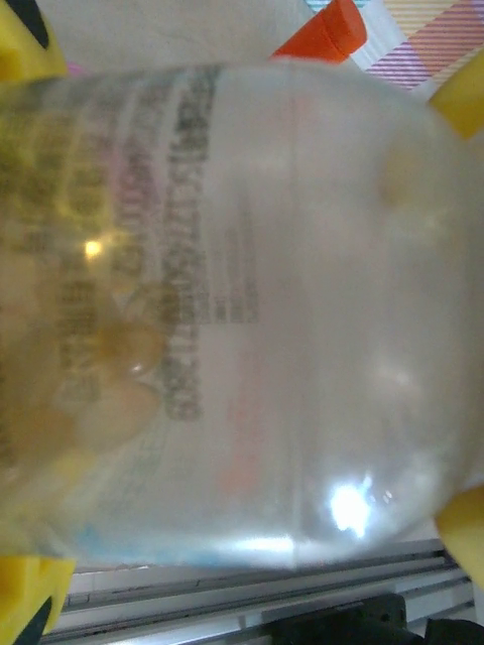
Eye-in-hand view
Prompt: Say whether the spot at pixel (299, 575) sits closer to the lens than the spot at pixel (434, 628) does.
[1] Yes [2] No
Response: 2

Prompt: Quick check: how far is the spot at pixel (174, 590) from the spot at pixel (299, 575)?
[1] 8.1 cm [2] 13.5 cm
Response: 2

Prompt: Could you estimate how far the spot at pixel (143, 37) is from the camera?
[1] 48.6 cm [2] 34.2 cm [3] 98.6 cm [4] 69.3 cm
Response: 2

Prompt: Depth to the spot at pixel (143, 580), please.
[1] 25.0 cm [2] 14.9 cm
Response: 1

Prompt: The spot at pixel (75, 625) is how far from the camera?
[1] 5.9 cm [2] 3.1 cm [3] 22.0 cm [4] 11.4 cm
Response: 3

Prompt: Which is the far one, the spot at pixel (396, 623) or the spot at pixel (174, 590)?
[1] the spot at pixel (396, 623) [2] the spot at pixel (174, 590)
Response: 1

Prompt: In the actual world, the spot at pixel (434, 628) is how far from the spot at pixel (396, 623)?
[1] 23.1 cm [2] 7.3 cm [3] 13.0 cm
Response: 3

